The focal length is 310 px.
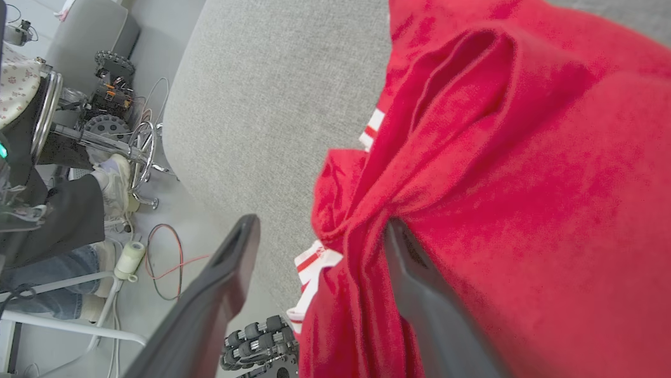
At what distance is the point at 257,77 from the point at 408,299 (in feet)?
0.745

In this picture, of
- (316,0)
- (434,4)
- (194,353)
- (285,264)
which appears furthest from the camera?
(316,0)

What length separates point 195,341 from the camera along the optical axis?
2.46 inches

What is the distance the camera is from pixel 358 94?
181 millimetres

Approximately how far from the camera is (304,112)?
0.694 feet

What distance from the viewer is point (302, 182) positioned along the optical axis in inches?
7.81

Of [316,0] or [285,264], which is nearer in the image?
[285,264]

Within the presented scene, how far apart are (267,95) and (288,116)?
35 millimetres

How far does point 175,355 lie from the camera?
2.30 inches

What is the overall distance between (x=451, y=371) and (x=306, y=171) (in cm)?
15.0

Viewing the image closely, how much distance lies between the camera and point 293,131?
215mm

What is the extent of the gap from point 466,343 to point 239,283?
0.056m

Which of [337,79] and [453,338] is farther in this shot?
[337,79]

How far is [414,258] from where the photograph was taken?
9.1 centimetres

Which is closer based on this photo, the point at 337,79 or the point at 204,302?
the point at 204,302

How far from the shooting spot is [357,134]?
0.174m

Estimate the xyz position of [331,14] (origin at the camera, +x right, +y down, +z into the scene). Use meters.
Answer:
(-0.003, -0.117, 0.211)

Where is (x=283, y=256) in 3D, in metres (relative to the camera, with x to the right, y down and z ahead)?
(-0.033, 0.043, 0.196)

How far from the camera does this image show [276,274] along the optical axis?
0.647ft

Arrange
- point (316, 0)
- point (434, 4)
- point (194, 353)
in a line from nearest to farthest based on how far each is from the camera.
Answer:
1. point (194, 353)
2. point (434, 4)
3. point (316, 0)

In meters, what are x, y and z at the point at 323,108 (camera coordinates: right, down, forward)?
(-0.008, -0.051, 0.199)

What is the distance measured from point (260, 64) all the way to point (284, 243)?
154mm
